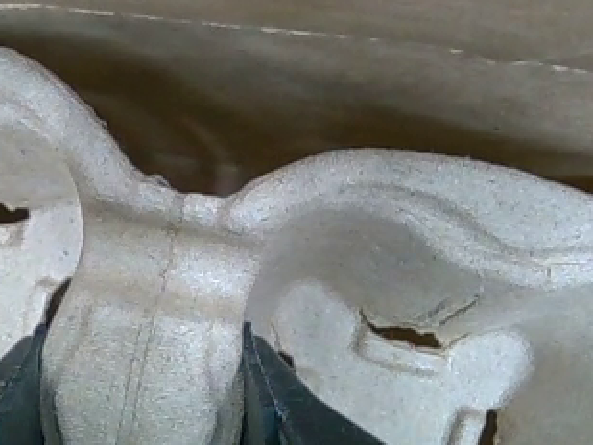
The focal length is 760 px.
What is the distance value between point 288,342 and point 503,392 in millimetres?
44

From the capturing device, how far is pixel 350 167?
13.1cm

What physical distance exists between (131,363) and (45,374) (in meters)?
0.014

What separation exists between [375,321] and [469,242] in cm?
3.1

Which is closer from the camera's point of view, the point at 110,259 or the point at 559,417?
the point at 110,259

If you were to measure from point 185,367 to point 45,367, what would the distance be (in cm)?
2.3

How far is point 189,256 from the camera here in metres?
0.127

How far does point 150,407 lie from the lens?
0.390 ft

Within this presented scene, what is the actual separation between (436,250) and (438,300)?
0.016 metres

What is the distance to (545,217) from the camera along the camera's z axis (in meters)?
0.134

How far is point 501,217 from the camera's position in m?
0.133

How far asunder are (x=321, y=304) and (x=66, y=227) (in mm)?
55

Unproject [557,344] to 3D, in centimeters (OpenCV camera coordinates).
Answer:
(4.9, 2.3, 15.1)

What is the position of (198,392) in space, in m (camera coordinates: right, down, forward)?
(-0.016, 0.028, 0.121)

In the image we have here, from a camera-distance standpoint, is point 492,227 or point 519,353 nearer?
point 492,227

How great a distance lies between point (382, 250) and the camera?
138 millimetres

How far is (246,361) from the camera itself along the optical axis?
0.125 meters

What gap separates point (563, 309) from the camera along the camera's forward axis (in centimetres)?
14.2

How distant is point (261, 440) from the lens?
0.093m

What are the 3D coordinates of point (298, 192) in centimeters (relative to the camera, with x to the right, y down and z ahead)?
(0.0, -0.5, 12.9)
